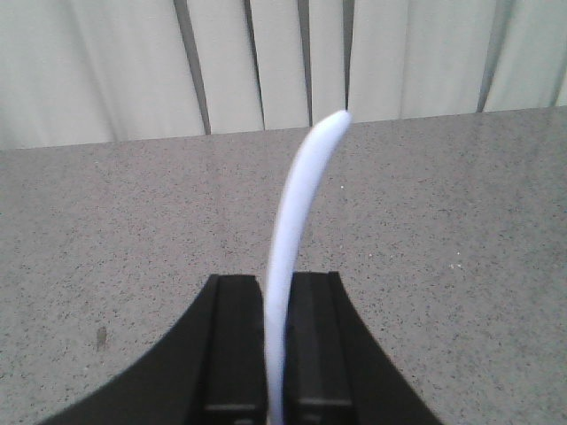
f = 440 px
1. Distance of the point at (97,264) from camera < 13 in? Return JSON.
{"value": false}
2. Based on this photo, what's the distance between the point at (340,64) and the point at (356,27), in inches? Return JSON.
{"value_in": 2.3}
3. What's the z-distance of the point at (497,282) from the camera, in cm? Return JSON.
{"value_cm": 45.9}
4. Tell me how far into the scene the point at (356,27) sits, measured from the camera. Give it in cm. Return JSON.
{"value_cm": 65.1}
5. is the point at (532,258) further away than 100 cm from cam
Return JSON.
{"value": false}
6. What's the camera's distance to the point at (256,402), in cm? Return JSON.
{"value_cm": 7.1}
